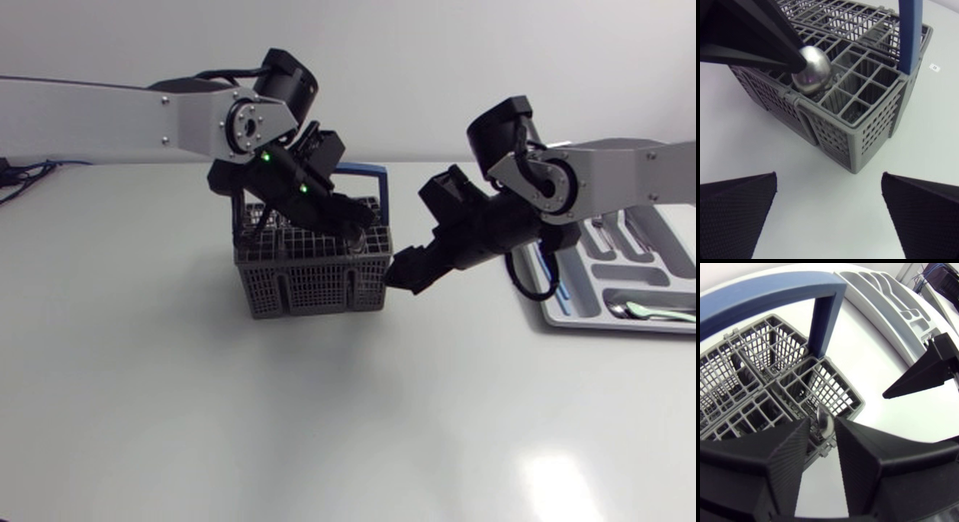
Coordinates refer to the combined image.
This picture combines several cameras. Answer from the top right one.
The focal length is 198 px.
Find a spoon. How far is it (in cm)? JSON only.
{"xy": [811, 69], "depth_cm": 12.7}
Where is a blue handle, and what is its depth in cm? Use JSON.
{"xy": [910, 29], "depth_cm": 10.8}
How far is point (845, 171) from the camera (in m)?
0.23
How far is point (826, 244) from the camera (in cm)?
19.3
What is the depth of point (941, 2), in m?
0.40
